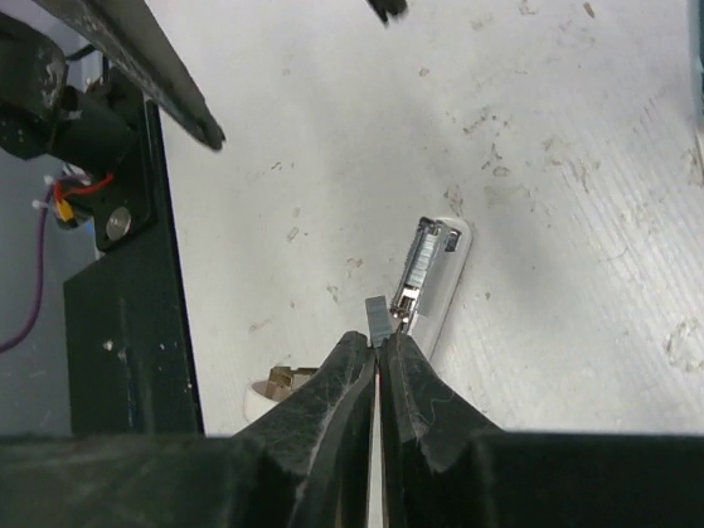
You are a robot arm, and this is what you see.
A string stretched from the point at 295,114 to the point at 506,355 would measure 252mm.
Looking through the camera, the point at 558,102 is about 320mm away.
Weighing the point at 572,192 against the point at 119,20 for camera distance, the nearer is the point at 119,20.
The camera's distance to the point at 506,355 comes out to 294mm.
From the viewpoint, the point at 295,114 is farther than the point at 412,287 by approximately 126mm.
